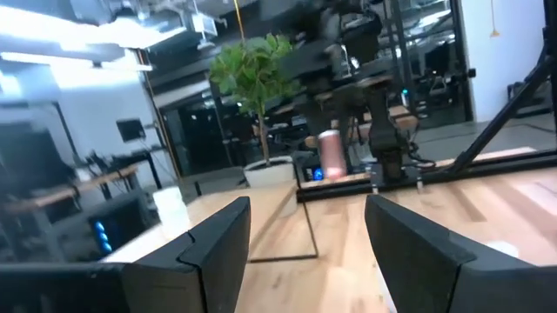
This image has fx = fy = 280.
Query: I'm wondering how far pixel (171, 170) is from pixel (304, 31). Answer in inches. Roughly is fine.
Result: 181 in
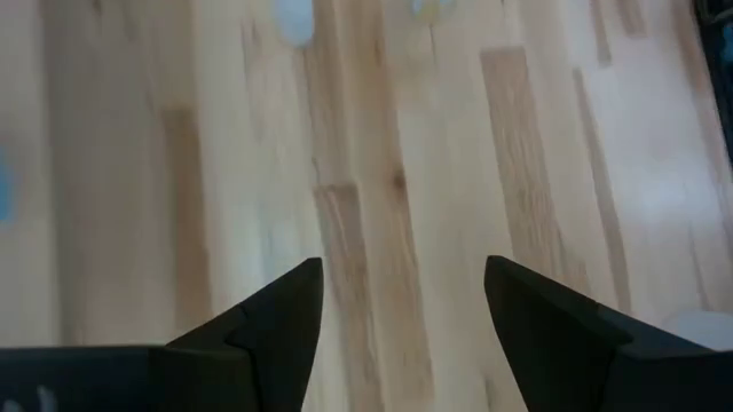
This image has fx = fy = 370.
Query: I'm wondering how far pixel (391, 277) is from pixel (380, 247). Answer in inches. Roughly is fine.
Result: 1 in
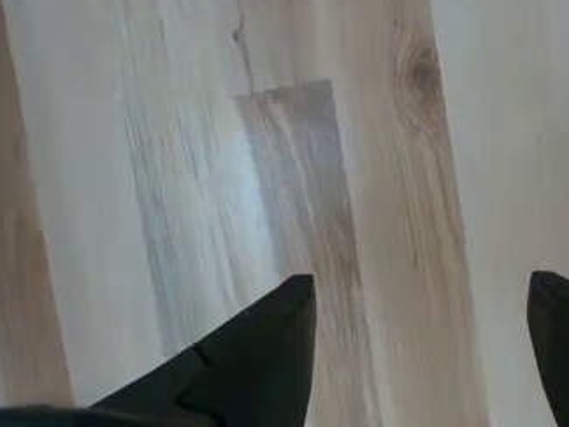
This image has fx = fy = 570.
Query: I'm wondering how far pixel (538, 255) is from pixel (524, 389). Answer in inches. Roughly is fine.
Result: 2 in
